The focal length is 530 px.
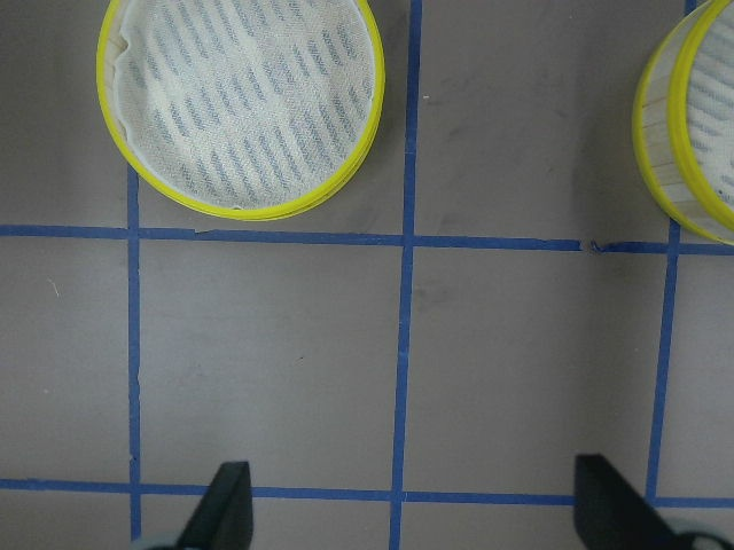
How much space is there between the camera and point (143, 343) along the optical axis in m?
0.48

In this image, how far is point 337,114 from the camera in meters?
0.43

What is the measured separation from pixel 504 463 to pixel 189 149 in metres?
0.39

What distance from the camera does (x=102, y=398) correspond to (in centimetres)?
48.7

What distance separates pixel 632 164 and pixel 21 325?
568 millimetres

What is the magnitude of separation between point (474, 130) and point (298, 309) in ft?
0.73

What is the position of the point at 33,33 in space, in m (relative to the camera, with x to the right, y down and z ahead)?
(-0.292, -0.204, 0.451)

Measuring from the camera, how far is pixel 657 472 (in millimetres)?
496

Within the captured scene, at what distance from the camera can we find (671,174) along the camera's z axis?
42.9 centimetres

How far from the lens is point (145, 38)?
41.0cm

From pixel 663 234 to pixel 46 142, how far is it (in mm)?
552

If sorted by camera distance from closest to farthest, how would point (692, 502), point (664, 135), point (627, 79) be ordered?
point (664, 135) < point (627, 79) < point (692, 502)

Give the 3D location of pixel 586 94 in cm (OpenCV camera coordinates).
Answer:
(18.5, -15.4, 46.1)

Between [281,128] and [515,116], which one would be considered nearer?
[281,128]

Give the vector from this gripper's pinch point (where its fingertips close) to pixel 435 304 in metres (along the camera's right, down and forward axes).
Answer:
(0.045, -0.030, 0.319)

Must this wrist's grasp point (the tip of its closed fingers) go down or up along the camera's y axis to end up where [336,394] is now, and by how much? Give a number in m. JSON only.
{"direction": "down", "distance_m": 0.053}

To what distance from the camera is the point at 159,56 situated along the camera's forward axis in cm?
41.7

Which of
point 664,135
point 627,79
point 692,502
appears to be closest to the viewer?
point 664,135

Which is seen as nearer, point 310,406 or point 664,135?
point 664,135

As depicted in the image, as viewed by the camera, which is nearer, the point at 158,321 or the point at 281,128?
the point at 281,128

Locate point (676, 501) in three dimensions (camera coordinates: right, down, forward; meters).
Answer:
(0.286, 0.218, 0.499)

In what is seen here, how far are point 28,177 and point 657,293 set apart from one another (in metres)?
0.57

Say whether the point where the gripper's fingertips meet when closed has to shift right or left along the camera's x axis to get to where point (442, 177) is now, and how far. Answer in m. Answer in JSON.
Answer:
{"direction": "right", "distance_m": 0.049}

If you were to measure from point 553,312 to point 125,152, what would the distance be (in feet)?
1.25

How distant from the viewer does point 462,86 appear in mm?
459

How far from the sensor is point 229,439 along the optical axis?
0.49 metres

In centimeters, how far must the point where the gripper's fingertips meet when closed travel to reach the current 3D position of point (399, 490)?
36.8
